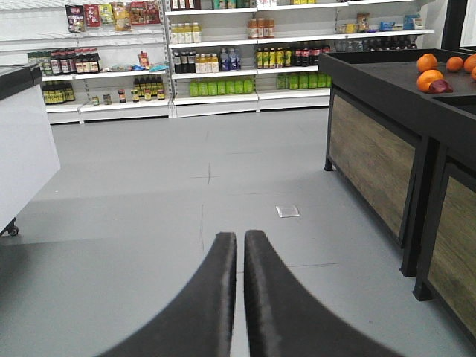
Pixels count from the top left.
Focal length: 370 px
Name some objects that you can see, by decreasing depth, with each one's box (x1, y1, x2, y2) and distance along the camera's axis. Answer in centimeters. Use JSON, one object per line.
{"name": "white store shelf", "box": [173, 94, 258, 106], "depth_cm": 395.9}
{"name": "white store shelf", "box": [80, 98, 169, 113], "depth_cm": 389.4}
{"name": "white store shelf", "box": [257, 65, 318, 74], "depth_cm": 388.8}
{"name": "white store shelf", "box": [172, 69, 258, 80], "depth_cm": 384.9}
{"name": "snack bag", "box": [83, 4, 101, 28], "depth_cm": 382.3}
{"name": "snack bag", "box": [112, 2, 131, 31], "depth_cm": 380.2}
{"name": "snack bag", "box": [65, 5, 86, 33], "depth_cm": 377.6}
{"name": "orange fruit", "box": [446, 57, 464, 72], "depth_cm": 184.8}
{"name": "orange fruit", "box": [464, 54, 476, 73], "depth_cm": 181.1}
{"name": "orange fruit", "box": [416, 53, 438, 73], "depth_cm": 178.8}
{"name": "white checkout counter", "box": [0, 66, 60, 235], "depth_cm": 157.1}
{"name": "orange fruit", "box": [416, 70, 444, 93], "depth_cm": 142.0}

